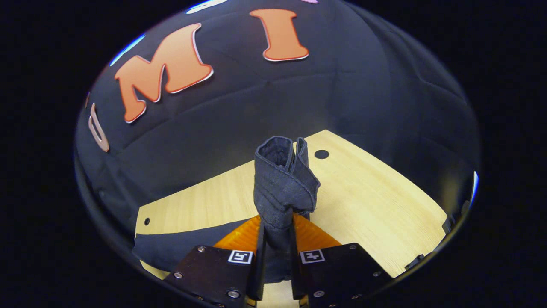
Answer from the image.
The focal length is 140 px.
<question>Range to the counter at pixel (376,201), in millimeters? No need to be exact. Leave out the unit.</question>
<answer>238</answer>
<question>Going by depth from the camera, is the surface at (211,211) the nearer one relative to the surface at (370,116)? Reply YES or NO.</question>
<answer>YES</answer>
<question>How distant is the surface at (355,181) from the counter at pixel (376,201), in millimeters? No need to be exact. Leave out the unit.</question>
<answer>86</answer>
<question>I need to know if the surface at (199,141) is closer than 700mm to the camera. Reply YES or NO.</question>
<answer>YES</answer>
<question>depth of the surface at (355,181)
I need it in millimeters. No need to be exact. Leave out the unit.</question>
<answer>309</answer>
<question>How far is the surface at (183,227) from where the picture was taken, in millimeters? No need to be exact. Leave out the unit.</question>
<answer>286</answer>
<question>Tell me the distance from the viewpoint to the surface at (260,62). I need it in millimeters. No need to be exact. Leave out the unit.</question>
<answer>319</answer>
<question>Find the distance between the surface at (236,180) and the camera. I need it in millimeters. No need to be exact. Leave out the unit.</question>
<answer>427</answer>
